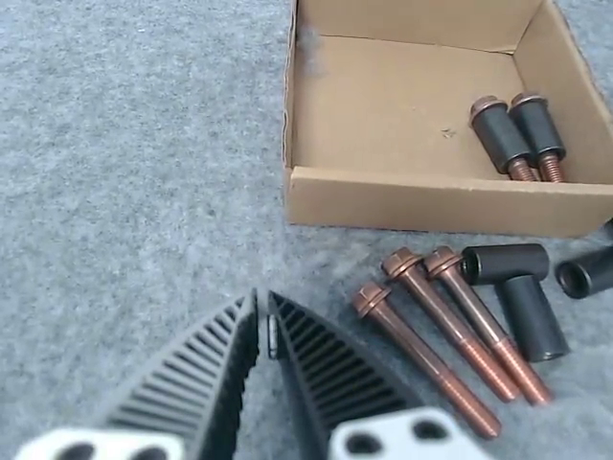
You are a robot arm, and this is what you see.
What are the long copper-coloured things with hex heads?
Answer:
They're flanged hex-head bolts.
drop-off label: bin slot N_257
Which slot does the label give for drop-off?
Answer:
N_257
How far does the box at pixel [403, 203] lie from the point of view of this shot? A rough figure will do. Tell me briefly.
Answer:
Around 18 cm.
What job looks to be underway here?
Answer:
Looks like sleeves are being fitted onto bolts and the assemblies put in a cardboard box.
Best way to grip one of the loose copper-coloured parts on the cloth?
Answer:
Across the shank, near the middle
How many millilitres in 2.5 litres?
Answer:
2500 mL
